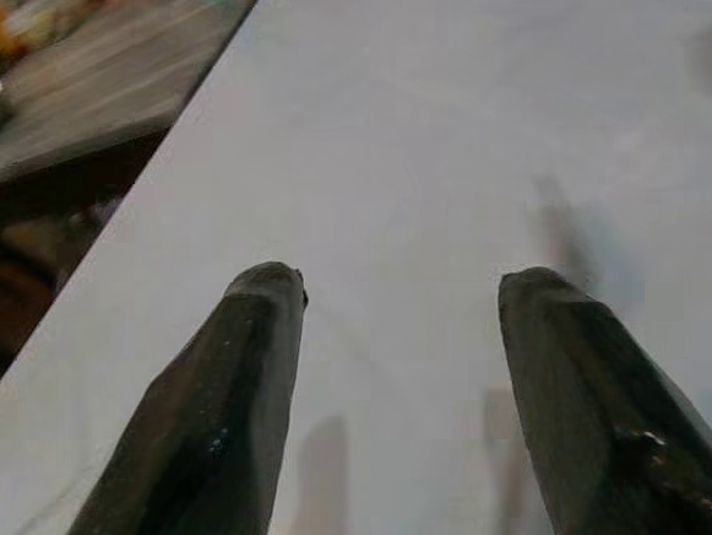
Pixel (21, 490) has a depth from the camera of 0.195 meters.
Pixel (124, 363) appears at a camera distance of 0.219 meters.
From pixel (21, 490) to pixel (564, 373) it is 0.213 meters.
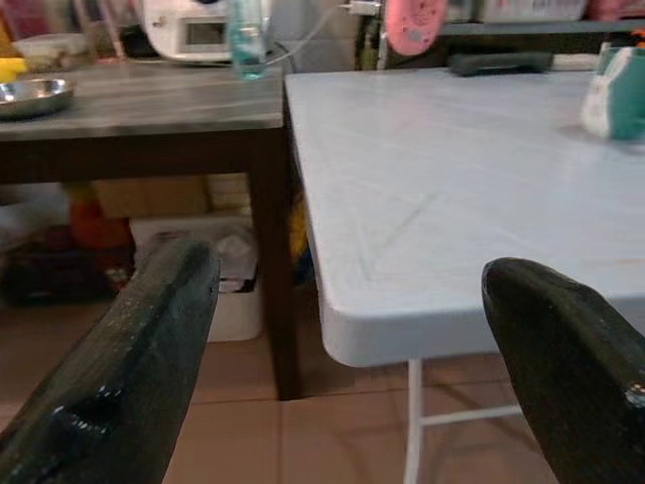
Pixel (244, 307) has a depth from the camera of 1.087 meters.
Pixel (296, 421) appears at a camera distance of 0.945 meters.
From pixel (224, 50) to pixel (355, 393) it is 0.851 meters.
